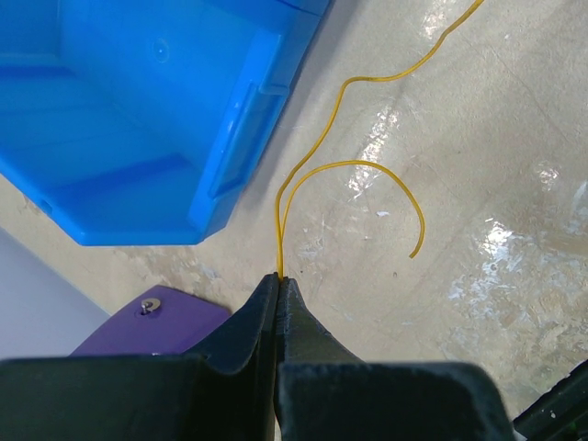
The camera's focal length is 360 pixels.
Tell me the distance between the camera and the spot at [435, 279]. No need to be exact.
Somewhere near 23 cm.
If I drew a straight line from the spot at [346, 151] to the spot at [84, 243], how long would it be? No need to be exact.
The distance is about 16 cm.
Which one is closer to the lens, the spot at [84, 243] or the spot at [346, 151], in this image?
The spot at [84, 243], it seems.
closest to cam between the spot at [393, 298] and the spot at [396, 123]?
The spot at [396, 123].
What's the camera depth reading for the spot at [378, 181]? No need to be exact.
22 cm, roughly.
For the log: distance between the spot at [396, 123] and the spot at [378, 181]? No need to be exact.
Roughly 4 cm.
What's the range from the camera to the spot at [28, 169]? No need to be exact.
The camera is 21 cm from the spot at [28, 169].
